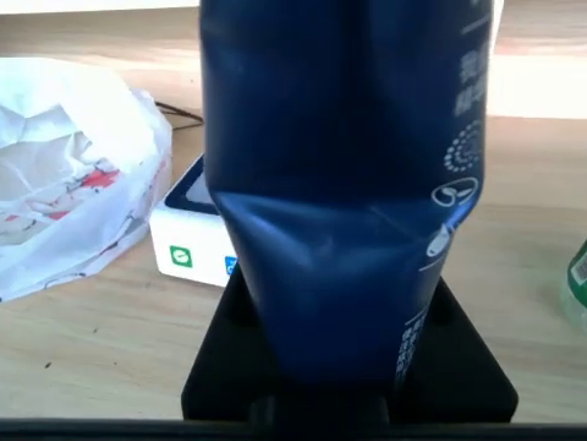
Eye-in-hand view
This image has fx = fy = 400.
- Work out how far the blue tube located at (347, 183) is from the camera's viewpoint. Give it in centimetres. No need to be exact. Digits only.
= 5
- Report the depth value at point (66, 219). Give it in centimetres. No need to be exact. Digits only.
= 32
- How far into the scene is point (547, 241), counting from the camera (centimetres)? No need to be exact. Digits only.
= 32
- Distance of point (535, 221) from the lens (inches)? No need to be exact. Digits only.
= 14
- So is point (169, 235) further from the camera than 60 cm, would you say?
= no
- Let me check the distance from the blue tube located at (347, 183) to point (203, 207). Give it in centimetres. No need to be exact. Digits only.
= 24
